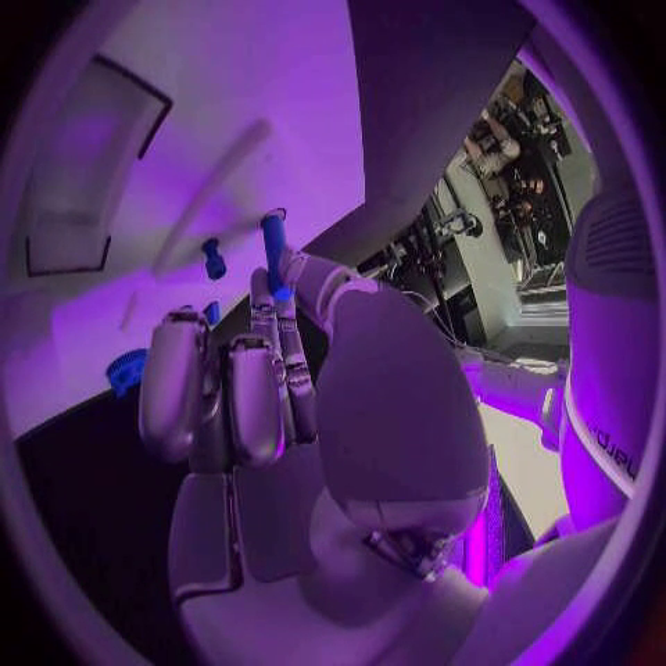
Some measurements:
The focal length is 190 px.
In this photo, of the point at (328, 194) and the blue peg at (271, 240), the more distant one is the point at (328, 194).
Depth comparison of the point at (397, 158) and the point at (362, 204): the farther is the point at (362, 204).
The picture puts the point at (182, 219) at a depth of 0.078 metres.
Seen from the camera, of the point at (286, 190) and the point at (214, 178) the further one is the point at (286, 190).
